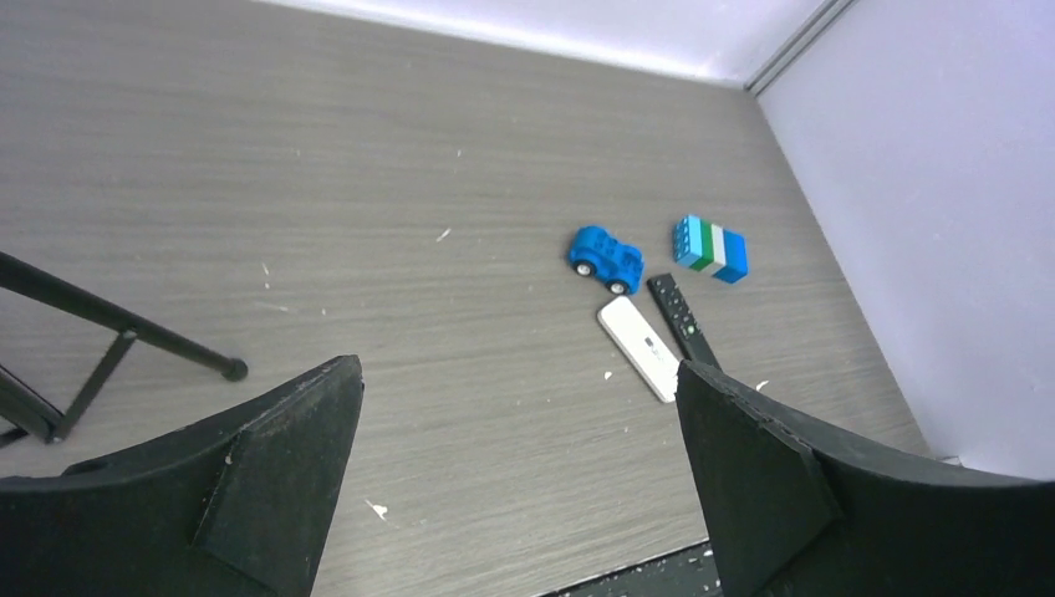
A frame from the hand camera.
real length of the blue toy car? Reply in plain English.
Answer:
The longest visible dimension of the blue toy car is 9.7 centimeters.
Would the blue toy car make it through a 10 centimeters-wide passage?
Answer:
yes
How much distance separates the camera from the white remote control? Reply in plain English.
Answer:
The camera sees the white remote control at a depth of 63.2 centimeters.
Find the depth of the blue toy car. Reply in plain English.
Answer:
Looking through the camera, the blue toy car is about 63.7 centimeters away.
